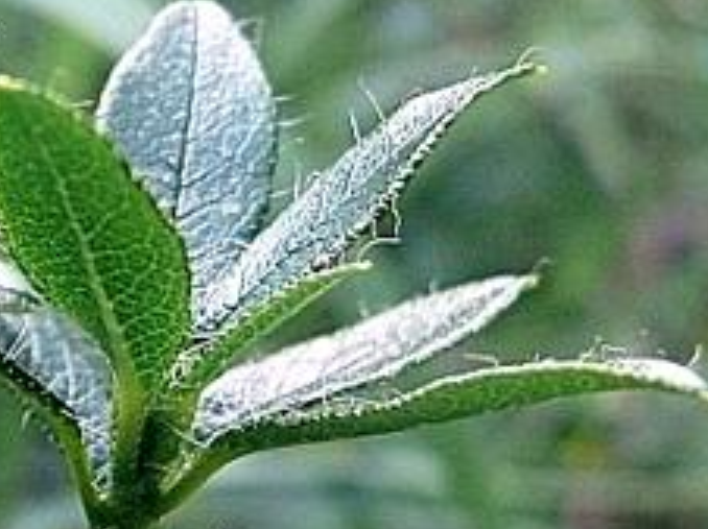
From the camera, how far is the spot at 148,527? Give it in millimetres. Reply in plain English. The camera is 174 mm from the spot at 148,527.
What is the Euclidean distance between the elongated leaf at pixel 458,399 and the spot at 217,270? Give it in millimetres. Reply in plain English. 21 mm or so.
Tell me how far into the scene the elongated leaf at pixel 458,399 sits, measured from the camera. Give it in millimetres. Reply in plain English. 162 mm.
Report the point-to-point distance between the spot at 214,173 and the spot at 148,527. Give it in millimetres. Reply in plain English. About 21 mm, straight-line.
